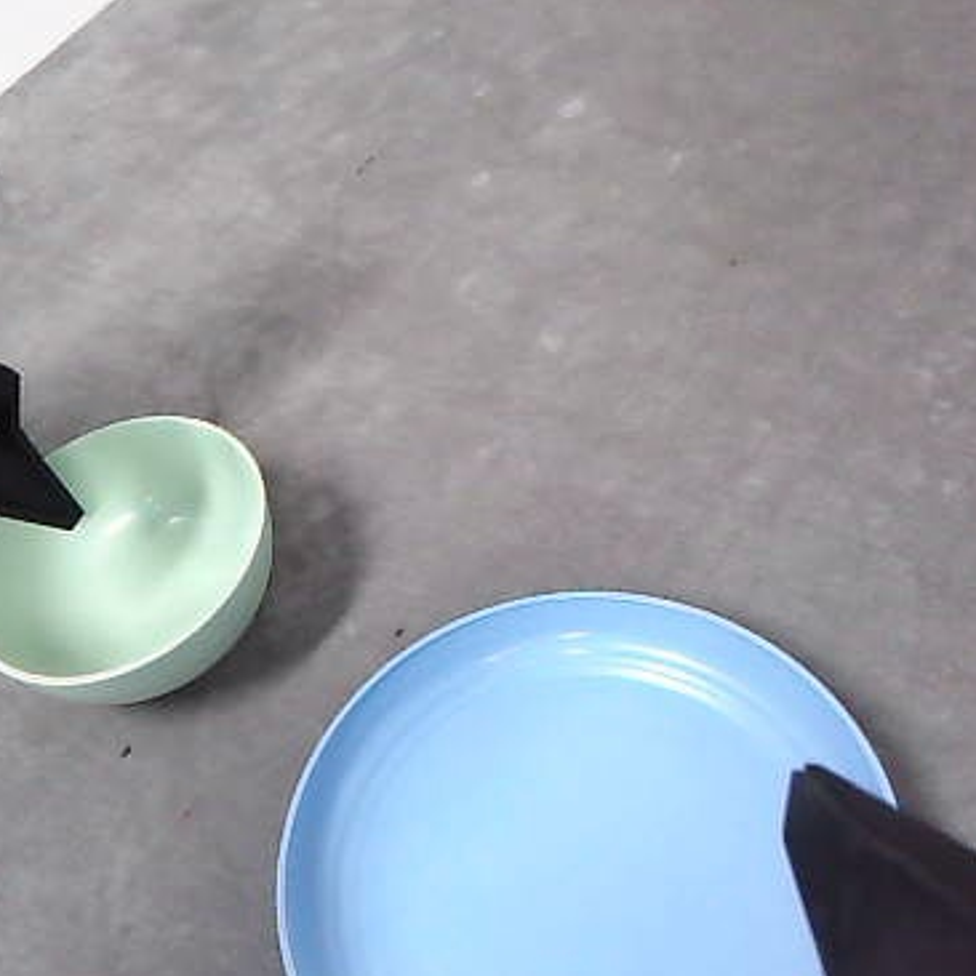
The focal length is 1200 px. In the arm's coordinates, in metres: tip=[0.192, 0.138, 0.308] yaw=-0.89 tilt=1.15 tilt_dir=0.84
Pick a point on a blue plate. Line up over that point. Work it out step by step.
Blue plate: pixel (550, 950)
Going straight down, the gripper lands: below the image
Error right in the image ≈ -0.022 m
Error up in the image ≈ 0.101 m
Image right, in the arm's axes = (cos(yaw), sin(yaw)) = (cos(-0.89), sin(-0.89)) = (0.629, -0.777)
Image up, in the arm's axes = (-sin(yaw), cos(yaw)) = (0.777, 0.629)
Move = error right * image right + error up * image up = -0.022 * (0.629, -0.777) + 0.101 * (0.777, 0.629) = (0.065, 0.081) m
Target = tip + move = (0.192, 0.138) + (0.065, 0.081) = (0.257, 0.219) m
Distance to move = sqrt(0.065^2 + 0.081^2) = 0.104 m
Lined up before the move (within 0.02 m)? 0.104 >= 0.02, so no
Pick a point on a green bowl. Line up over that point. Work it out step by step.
Green bowl: pixel (118, 609)
Going straight down, the gripper lands: below the image
Error right in the image ≈ -0.195 m
Error up in the image ≈ 0.274 m
Image right, in the arm's axes = (cos(yaw), sin(yaw)) = (cos(-0.89), sin(-0.89)) = (0.629, -0.777)
Image up, in the arm's axes = (-sin(yaw), cos(yaw)) = (0.777, 0.629)
Move = error right * image right + error up * image up = -0.195 * (0.629, -0.777) + 0.274 * (0.777, 0.629) = (0.090, 0.324) m
Target = tip + move = (0.192, 0.138) + (0.090, 0.324) = (0.282, 0.462) m
Distance to move = sqrt(0.090^2 + 0.324^2) = 0.336 m
Lined up before the move (within 0.02 m)? 0.336 >= 0.02, so no
